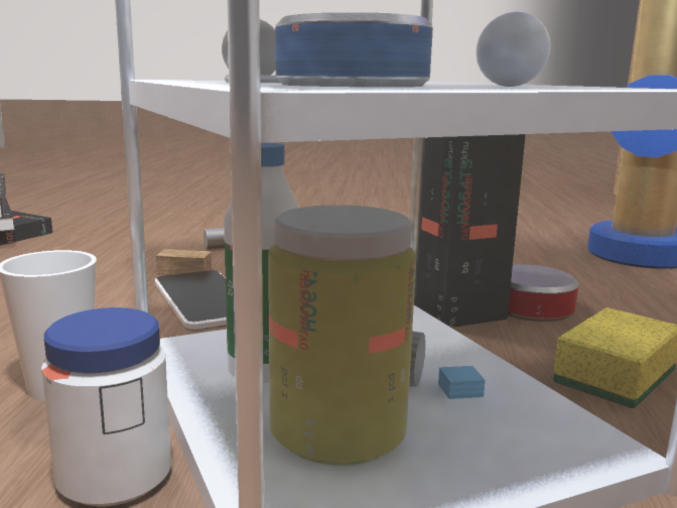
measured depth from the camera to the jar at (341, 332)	34 centimetres.
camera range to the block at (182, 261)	75 centimetres.
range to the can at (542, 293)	63 centimetres.
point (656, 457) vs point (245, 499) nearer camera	Point (245, 499).
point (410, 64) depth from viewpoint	33 centimetres.
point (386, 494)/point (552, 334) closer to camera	Point (386, 494).
